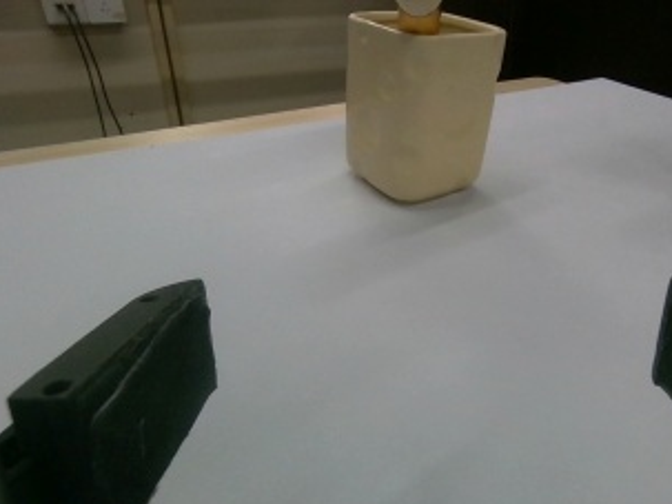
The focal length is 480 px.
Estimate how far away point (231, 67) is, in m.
1.431
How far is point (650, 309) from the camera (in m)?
0.253
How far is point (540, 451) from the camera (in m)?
0.178
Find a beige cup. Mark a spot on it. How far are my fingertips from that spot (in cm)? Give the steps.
Where the fingertips would meet: at (430, 294), depth ≈ 11.2 cm
Beige cup: at (420, 76), depth ≈ 27.6 cm
Forward = object depth − fingertip depth = 27.6 − 11.2 = 16.4 cm
Right of the fingertips ≈ 1.0 cm
Down from the fingertips ≈ -11.5 cm
Total distance = √(forward² + right² + down²) = √(16.4² + 1.0² + (-11.5)²) = 20.1 cm
